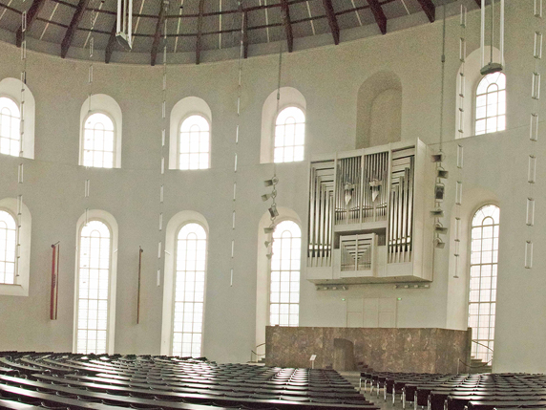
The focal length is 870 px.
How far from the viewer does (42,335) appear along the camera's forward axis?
97.0ft

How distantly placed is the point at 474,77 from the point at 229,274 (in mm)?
10616

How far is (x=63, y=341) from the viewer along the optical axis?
29.9 m

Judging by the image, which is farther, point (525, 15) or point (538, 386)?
point (525, 15)

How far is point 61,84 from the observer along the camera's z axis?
31261 millimetres

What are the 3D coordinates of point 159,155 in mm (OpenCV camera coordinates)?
(-3996, -1777, 31530)

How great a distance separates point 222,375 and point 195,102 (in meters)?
16.9

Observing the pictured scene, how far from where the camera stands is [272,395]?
38.5 ft

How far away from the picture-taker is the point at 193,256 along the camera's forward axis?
31.3 metres

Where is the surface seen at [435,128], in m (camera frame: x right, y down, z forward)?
(4.99, -2.34, 26.36)

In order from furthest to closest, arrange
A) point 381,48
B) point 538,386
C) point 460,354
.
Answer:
point 381,48 → point 460,354 → point 538,386

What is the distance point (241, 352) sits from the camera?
96.7ft

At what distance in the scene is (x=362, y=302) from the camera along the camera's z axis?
27.2 m

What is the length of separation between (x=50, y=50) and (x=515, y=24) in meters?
16.4

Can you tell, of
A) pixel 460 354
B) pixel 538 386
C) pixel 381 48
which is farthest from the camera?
pixel 381 48

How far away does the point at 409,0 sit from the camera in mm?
27150

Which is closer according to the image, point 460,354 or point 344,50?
point 460,354

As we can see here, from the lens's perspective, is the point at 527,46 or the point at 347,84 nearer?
the point at 527,46

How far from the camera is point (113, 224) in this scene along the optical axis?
3136 centimetres

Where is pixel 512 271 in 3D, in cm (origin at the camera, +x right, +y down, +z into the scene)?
(657, 185, 2351)

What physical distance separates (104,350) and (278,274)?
21.3 ft

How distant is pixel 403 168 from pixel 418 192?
0.92 meters

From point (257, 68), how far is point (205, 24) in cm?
232
